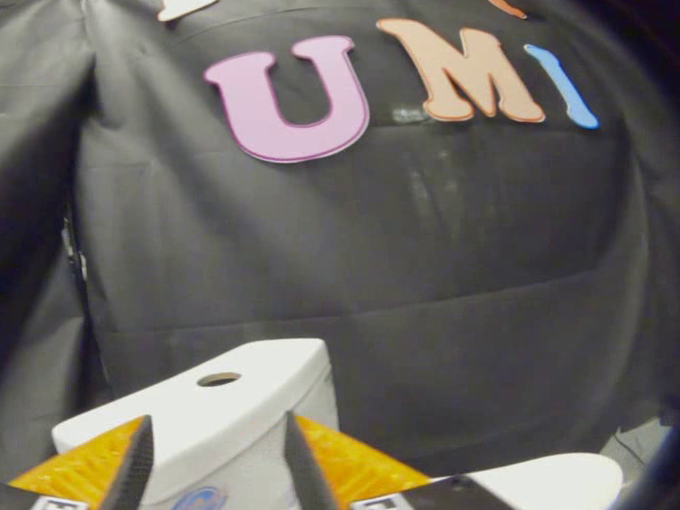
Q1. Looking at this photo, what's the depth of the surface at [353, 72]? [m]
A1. around 0.568 metres

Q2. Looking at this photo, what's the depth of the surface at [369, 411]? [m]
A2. around 0.548 metres

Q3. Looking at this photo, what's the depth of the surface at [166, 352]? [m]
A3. around 0.538 metres

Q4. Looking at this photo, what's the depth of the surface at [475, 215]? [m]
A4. around 0.576 metres

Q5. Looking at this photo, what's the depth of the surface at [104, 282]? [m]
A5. around 0.520 metres

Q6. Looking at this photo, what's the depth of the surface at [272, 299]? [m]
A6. around 0.550 metres

